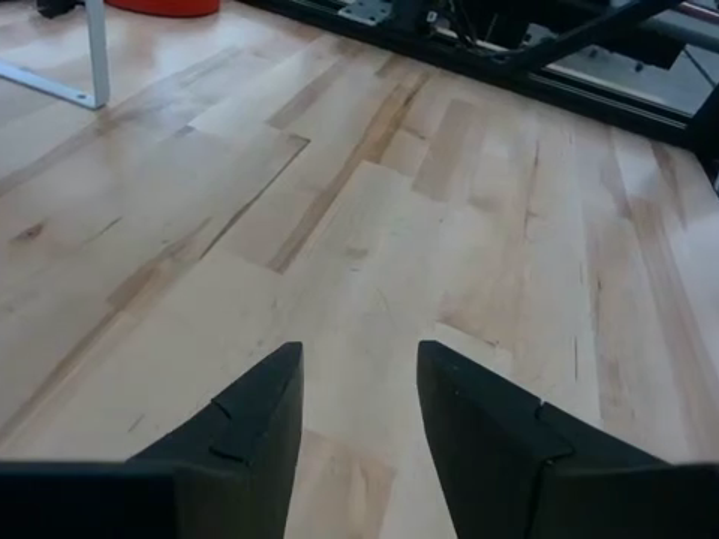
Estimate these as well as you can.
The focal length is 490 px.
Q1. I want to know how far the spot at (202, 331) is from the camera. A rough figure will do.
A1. approximately 22 cm

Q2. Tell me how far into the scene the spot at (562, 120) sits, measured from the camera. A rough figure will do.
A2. approximately 56 cm

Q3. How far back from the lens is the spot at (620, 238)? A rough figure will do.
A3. approximately 39 cm

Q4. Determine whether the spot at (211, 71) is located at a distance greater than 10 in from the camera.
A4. yes

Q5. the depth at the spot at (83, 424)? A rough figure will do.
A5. approximately 18 cm

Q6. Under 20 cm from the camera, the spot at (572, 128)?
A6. no

